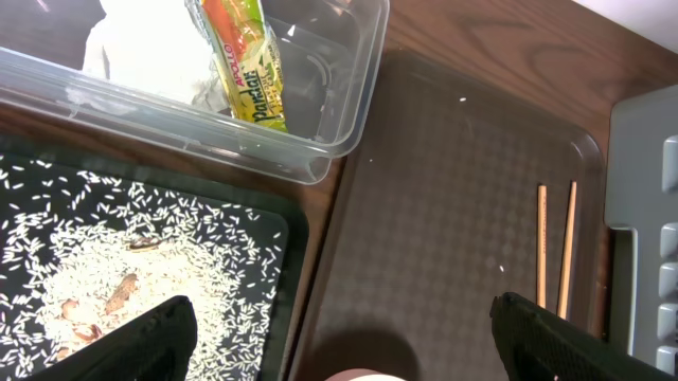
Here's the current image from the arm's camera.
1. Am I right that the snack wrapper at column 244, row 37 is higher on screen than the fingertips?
yep
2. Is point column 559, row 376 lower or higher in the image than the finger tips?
lower
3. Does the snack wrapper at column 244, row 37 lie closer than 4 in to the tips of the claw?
nope
